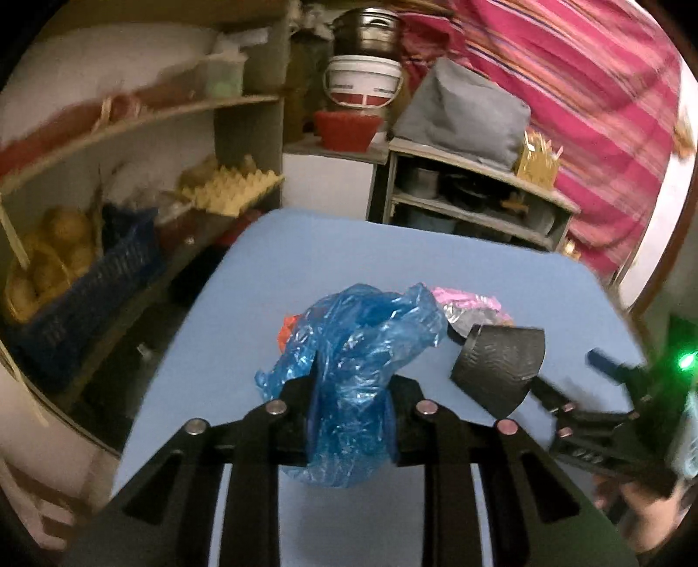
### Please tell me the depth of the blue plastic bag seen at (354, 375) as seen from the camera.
It's about 9.2 cm away.

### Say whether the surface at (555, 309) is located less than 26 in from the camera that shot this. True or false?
True

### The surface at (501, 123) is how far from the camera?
70.1 cm.

